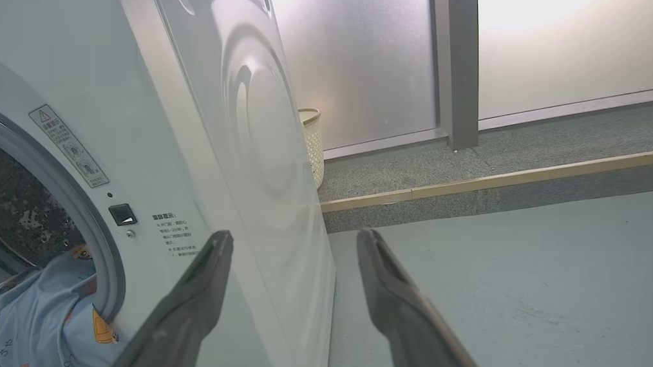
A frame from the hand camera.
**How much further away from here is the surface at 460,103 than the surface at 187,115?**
87.0 centimetres.

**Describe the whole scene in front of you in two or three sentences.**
A white front-loading laundry machine stands on the left, with its round opening showing light blue patterned fabric inside. Behind it are a cream-coloured perforated basket and frosted panels in a metal frame, above a speckled grey ledge edged with a light wooden strip. The floor on the right is plain pale grey, and two dark gripper fingers reach in from the bottom.

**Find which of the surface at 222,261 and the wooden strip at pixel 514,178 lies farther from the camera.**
The wooden strip at pixel 514,178.

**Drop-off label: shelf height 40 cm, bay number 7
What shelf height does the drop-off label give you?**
The label gives a shelf height of 40 cm.

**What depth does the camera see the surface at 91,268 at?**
45.7 centimetres.

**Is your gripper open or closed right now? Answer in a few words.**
It is open.

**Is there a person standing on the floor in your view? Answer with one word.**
No

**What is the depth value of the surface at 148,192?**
28.0 centimetres.

